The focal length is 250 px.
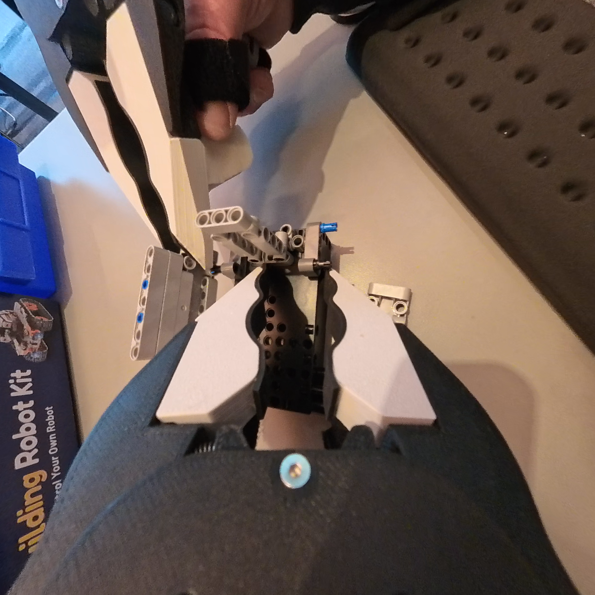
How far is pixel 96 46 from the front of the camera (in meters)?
0.112

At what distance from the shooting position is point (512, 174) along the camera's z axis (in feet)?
0.407

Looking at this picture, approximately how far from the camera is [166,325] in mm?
130

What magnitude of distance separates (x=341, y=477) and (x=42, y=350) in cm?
29.0

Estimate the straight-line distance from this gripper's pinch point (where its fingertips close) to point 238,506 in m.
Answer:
0.120

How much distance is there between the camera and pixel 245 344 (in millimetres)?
84

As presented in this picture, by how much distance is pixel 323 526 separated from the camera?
42 millimetres

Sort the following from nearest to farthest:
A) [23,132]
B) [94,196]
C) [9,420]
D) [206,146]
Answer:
[206,146] → [9,420] → [94,196] → [23,132]

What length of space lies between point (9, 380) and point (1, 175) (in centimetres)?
22.0

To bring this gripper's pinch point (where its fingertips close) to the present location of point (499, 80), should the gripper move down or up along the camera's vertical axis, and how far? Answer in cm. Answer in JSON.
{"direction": "up", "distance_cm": 10.0}

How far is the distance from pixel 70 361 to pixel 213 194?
0.206m

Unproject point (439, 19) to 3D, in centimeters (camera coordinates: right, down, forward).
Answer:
(8.6, -16.9, 15.1)

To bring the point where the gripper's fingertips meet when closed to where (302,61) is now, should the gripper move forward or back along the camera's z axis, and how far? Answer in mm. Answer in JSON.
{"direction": "forward", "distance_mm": 57}

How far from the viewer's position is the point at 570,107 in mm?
120

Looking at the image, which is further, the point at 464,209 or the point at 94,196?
the point at 94,196

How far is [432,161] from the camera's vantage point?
15.2 cm

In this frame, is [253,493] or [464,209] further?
[464,209]

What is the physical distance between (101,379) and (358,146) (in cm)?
28.2

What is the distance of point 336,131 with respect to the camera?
18.5cm

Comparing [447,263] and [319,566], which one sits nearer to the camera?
[319,566]

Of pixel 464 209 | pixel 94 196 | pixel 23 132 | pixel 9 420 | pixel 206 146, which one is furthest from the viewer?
pixel 23 132

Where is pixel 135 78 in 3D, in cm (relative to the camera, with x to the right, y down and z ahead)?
(-6.3, -8.5, 9.7)

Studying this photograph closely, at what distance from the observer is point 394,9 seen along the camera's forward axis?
16.4 centimetres

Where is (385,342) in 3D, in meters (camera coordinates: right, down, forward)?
(0.030, 0.015, 0.084)

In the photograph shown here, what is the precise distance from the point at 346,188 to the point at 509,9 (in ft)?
0.415

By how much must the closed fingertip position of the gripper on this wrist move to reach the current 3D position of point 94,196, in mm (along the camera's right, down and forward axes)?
(-221, -94, 120)

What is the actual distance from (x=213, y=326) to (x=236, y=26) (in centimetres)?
12.7
